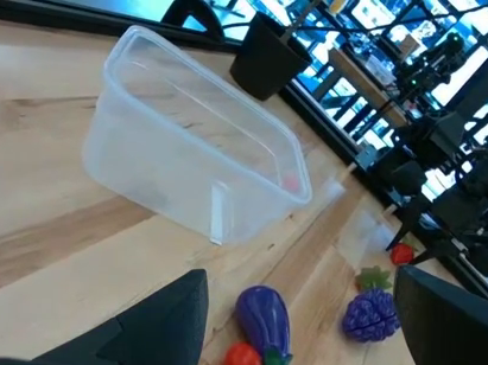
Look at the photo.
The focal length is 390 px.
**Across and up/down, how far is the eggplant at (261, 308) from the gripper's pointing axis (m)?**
It's 0.012 m left and 0.102 m down in the gripper's frame.

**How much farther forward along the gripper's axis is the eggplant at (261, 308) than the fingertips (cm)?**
14.3 cm along the approach axis.

